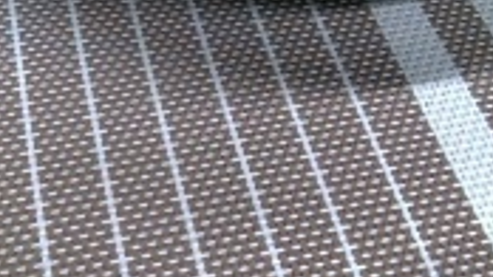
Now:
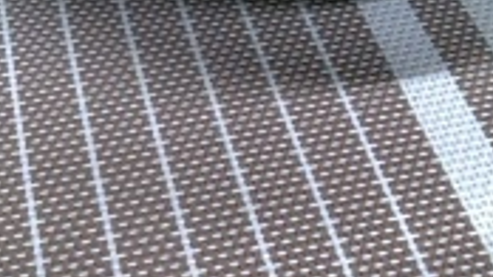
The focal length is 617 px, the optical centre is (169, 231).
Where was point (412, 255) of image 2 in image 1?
[423, 263]
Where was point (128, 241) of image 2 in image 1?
[137, 244]
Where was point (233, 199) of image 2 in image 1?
[243, 203]
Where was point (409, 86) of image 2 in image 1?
[422, 91]
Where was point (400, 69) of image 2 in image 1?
[413, 74]
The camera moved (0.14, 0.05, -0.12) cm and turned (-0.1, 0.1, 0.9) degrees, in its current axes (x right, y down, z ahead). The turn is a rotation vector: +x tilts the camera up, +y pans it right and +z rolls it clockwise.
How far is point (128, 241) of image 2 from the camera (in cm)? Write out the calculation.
Same point in image 1: (137, 244)
Lens distortion: small
With the camera's turn undone = (137, 244) rotated by (0.1, -0.1, -0.9) degrees = (136, 243)
Disparity in x = 136 - 128 = 8 px, too small to triangulate
Estimated depth ≈ 10.8 cm
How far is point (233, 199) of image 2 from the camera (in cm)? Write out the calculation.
Same point in image 1: (243, 203)
Lens distortion: small
With the camera's turn undone = (243, 203) rotated by (0.1, -0.1, -0.9) degrees = (241, 201)
Disparity in x = 241 - 233 = 8 px, too small to triangulate
Estimated depth ≈ 11.2 cm
